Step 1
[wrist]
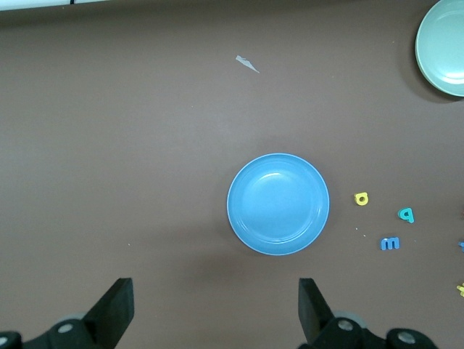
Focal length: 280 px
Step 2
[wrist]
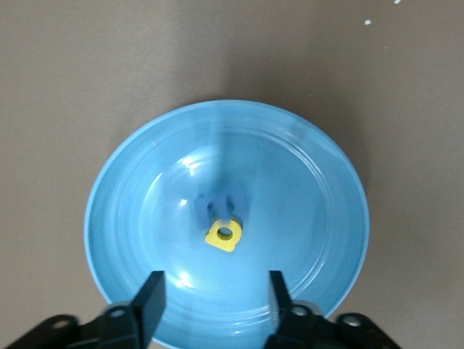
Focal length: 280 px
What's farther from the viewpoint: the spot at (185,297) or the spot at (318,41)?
the spot at (185,297)
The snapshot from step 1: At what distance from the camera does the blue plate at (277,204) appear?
55.8 cm
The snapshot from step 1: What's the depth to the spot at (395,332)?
9.9 cm
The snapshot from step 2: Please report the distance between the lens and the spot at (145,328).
12.2 cm
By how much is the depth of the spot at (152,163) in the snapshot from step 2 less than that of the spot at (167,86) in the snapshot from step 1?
35.8 cm
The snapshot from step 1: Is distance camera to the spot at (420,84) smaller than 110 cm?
yes
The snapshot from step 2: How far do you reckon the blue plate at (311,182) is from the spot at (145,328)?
14.1 cm
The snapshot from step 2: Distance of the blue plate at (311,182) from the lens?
20.4 cm
